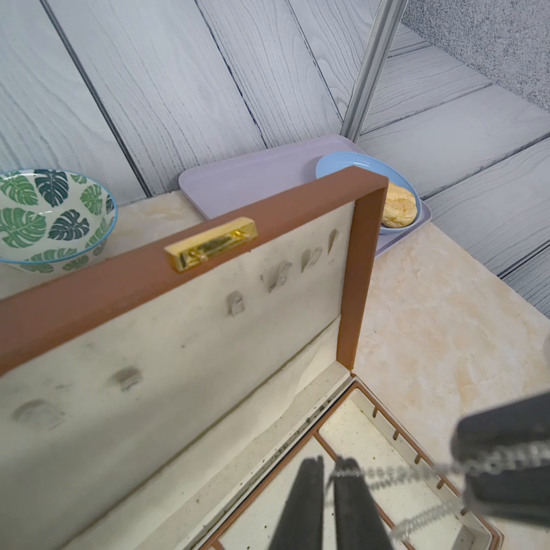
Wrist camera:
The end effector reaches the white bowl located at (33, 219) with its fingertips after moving 296 mm to the left, 6 mm up and 254 mm forward.
